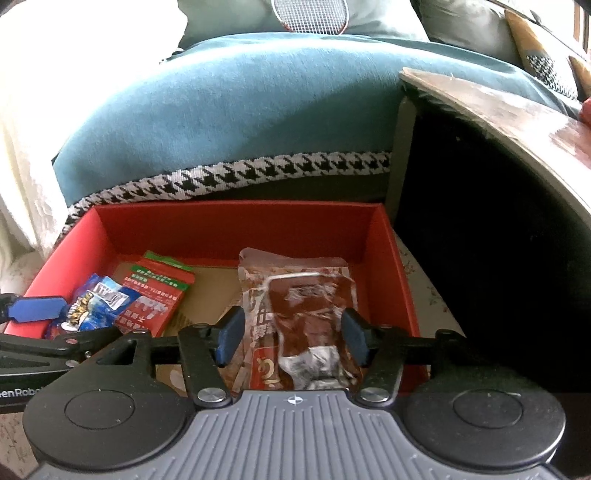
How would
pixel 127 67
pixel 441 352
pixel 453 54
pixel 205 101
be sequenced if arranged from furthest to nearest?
pixel 453 54, pixel 127 67, pixel 205 101, pixel 441 352

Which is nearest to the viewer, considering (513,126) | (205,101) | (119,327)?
(513,126)

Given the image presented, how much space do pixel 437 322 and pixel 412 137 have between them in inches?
6.73

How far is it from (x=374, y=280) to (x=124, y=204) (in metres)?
0.231

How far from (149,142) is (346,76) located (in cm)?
17.7

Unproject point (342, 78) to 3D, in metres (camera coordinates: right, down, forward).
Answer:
(0.041, -0.147, 0.203)

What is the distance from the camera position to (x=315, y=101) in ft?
0.680

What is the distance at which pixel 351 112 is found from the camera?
217mm

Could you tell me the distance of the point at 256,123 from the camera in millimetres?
208

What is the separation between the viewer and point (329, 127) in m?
0.222

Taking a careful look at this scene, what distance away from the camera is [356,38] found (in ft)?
1.415

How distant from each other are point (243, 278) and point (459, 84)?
0.249 meters

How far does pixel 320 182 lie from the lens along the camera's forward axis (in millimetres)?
252

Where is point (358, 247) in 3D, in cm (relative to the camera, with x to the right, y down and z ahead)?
(5.4, -0.1, 23.1)

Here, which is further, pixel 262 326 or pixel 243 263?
pixel 243 263

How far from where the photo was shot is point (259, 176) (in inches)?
8.96

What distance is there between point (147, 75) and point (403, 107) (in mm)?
253

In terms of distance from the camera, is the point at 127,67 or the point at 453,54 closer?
the point at 127,67

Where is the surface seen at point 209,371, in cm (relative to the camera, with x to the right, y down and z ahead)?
(-2.3, 3.3, 6.6)

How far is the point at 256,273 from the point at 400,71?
0.678 feet

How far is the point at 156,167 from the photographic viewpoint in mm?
203

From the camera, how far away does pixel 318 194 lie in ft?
0.850

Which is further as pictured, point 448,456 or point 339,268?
point 339,268
